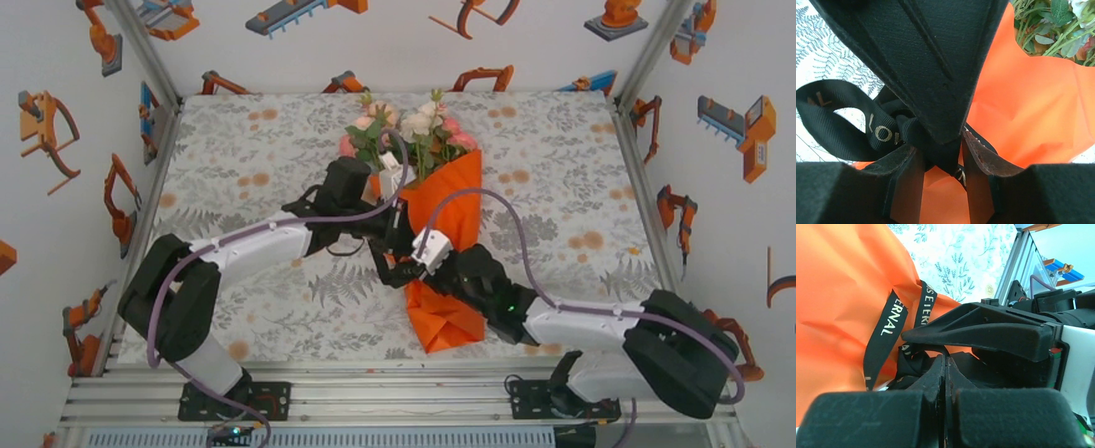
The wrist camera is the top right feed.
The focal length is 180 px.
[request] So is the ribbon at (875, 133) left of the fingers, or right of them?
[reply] Left.
